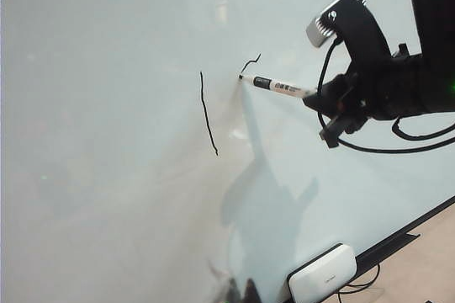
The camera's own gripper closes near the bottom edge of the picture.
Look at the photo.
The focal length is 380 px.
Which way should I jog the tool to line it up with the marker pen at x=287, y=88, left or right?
Right
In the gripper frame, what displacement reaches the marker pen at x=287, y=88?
1.9 cm right; 10.1 cm down; 39.8 cm forward
